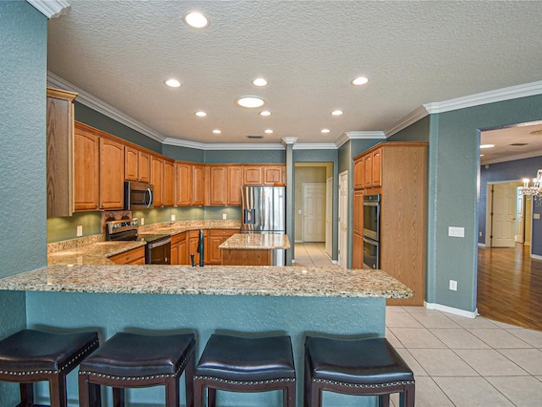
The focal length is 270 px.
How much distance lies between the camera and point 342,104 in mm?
3621

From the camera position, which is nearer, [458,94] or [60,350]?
[60,350]

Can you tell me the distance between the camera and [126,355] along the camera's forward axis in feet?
4.06

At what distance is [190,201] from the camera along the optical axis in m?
5.77

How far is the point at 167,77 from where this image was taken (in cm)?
280

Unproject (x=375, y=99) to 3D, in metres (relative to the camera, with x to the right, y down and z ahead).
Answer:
(1.31, -1.30, 3.45)

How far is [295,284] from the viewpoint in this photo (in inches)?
56.4

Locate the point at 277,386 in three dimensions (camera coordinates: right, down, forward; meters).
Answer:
(0.03, 0.81, 1.20)

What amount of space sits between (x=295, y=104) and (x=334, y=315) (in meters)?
2.82

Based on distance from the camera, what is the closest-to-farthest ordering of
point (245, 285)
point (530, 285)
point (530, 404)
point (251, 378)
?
point (251, 378) < point (245, 285) < point (530, 404) < point (530, 285)

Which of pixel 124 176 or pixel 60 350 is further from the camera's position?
pixel 124 176

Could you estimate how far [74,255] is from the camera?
2707mm

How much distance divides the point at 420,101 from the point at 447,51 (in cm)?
128

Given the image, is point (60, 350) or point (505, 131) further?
point (505, 131)

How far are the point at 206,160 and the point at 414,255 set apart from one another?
15.1ft

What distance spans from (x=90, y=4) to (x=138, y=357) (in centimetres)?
215

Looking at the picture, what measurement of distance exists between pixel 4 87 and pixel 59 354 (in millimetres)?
1408

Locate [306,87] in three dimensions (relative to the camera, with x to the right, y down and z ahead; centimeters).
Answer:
(40, -130, 306)

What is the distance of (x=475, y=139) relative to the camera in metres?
3.42

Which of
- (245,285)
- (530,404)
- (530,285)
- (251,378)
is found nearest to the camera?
(251,378)

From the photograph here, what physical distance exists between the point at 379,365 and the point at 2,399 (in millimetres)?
1980

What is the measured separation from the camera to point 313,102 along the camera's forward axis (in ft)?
11.6

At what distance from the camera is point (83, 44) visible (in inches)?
85.9
